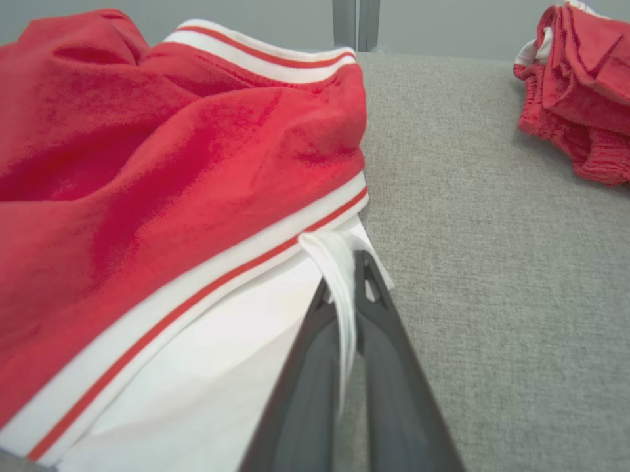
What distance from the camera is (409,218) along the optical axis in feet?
0.51

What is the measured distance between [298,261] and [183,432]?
0.07 m

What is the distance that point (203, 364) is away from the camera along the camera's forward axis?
114mm

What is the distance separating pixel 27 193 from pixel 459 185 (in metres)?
0.19

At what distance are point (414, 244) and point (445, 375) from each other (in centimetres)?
5.7

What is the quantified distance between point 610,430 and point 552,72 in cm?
17.6

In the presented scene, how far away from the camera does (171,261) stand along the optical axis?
0.388 ft

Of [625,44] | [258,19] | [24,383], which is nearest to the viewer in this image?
[24,383]

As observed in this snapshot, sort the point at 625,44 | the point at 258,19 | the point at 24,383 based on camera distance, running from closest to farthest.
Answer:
the point at 24,383
the point at 625,44
the point at 258,19

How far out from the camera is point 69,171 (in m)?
0.13

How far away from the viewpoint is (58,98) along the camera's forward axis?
0.12 meters

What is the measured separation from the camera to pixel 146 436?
103mm

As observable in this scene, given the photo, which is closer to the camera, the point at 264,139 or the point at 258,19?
the point at 264,139

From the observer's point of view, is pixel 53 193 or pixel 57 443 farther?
pixel 53 193

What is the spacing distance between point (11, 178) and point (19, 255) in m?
0.05

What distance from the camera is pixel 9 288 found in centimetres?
9.8

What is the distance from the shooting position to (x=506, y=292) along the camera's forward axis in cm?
13.0

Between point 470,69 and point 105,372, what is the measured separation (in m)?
0.29

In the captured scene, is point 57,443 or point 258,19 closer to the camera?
point 57,443

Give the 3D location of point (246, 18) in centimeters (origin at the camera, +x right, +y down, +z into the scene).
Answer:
(-11.2, -36.0, 53.6)

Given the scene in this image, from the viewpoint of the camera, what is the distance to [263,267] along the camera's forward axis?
0.414 ft

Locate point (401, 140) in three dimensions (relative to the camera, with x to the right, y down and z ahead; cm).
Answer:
(5.2, -5.7, 19.0)

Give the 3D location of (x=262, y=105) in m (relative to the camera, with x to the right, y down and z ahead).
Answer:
(-0.022, -0.055, 0.139)
